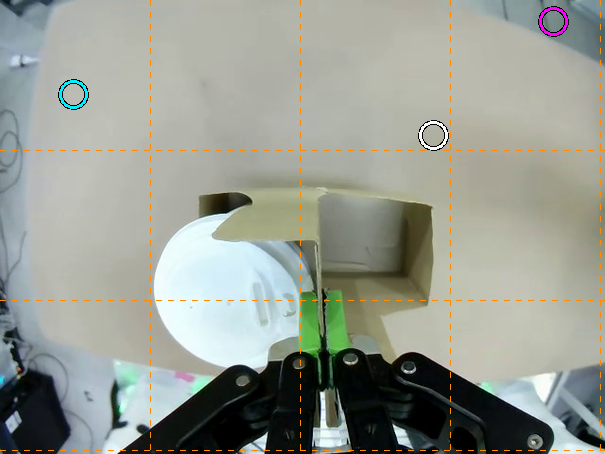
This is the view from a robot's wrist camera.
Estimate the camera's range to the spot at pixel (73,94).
423 mm
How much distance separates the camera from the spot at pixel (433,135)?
436 mm
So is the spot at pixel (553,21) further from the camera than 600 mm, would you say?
yes
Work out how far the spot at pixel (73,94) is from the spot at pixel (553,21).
1934 mm
